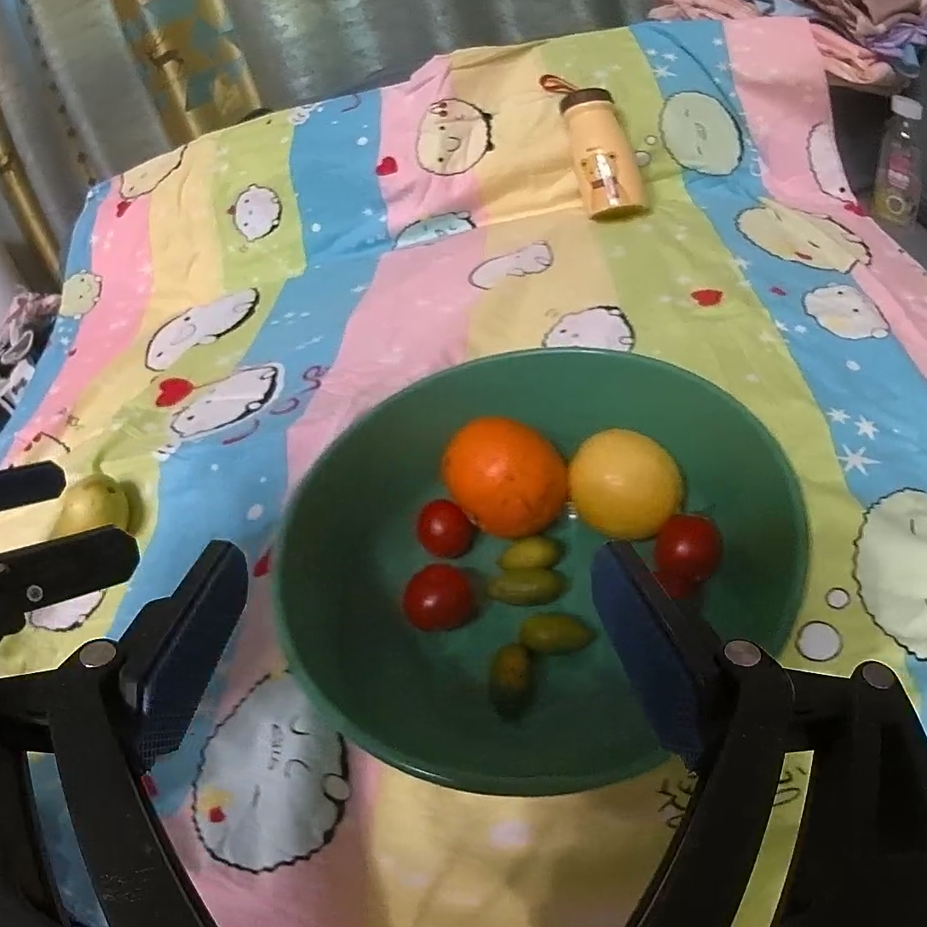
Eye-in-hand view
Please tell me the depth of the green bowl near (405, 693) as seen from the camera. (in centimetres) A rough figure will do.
20 cm.
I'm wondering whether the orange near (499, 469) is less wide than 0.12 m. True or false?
True.
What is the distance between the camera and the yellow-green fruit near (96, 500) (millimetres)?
335 mm.
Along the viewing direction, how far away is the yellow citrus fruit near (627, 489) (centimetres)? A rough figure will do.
22 cm.
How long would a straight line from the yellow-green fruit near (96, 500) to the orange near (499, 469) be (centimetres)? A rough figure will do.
30 cm.
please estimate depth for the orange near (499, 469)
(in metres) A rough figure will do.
0.24 m.
